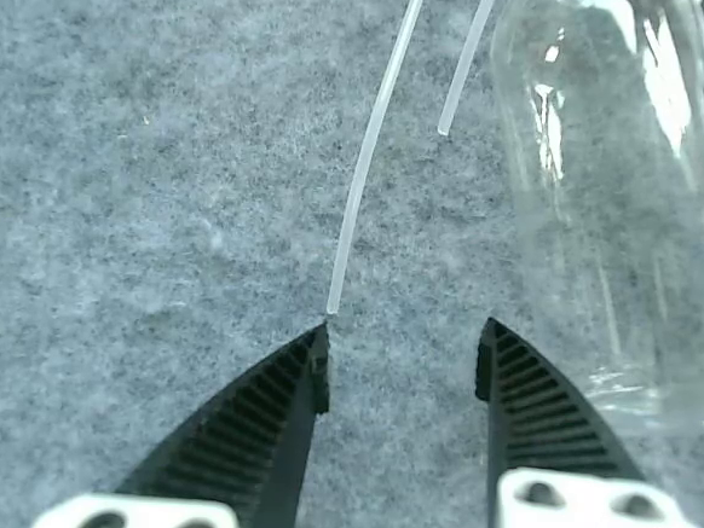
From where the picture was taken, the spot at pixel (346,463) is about 13.4 cm away.
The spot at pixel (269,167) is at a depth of 14.1 cm.
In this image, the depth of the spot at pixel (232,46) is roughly 14.4 cm.
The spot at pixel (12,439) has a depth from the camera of 14.2 cm.
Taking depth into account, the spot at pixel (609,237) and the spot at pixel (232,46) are 10.7 cm apart.
